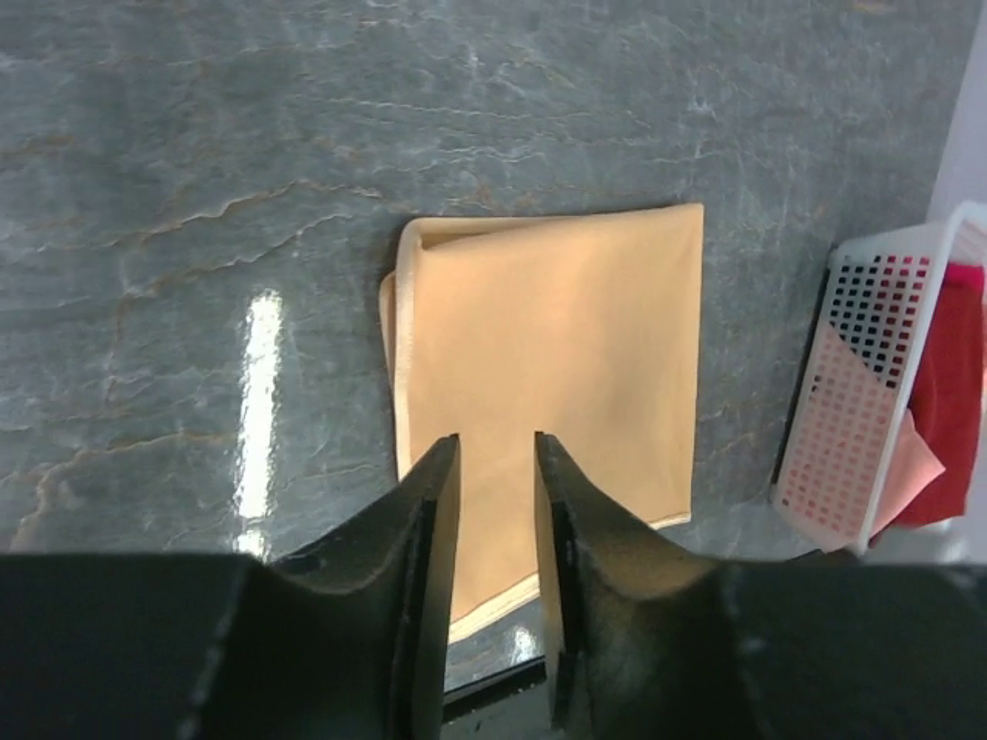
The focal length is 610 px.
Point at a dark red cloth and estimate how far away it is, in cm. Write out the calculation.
Pixel: (944, 358)
Edges: (930, 523), (965, 266)
Span in the image = sqrt((965 - 930)**2 + (523 - 266)**2) = 259 px
True span ~ 26.7 cm
Depth = focal length * true span / span in the image = 610 * 26.7 / 259 = 62.9 cm
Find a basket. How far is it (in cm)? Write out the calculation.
Pixel: (885, 276)
Edges: (796, 528), (922, 226)
Span in the image = sqrt((922 - 796)**2 + (528 - 226)**2) = 327 px
True span ~ 28.9 cm
Depth = focal length * true span / span in the image = 610 * 28.9 / 327 = 53.9 cm
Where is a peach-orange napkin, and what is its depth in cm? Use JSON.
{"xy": [526, 324], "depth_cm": 35.7}
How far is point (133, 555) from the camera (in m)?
0.035
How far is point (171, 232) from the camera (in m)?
0.235
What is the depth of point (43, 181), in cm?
20.8
